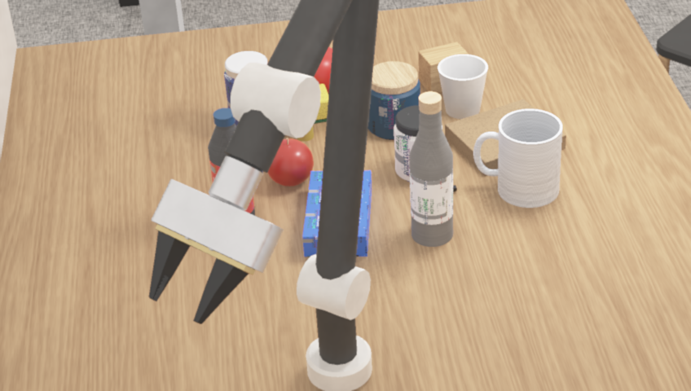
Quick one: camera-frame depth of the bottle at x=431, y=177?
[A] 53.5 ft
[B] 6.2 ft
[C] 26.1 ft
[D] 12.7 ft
B
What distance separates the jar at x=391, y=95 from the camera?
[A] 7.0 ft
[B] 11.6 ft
A
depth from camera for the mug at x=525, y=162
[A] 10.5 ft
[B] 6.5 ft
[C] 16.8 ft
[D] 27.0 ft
B
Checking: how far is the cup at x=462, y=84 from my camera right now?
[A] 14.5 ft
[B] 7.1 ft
B
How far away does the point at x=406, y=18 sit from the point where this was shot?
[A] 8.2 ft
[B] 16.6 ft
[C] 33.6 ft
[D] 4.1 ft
A
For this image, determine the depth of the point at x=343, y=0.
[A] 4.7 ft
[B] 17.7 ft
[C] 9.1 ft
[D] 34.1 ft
A
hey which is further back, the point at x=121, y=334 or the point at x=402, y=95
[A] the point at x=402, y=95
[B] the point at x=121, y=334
A
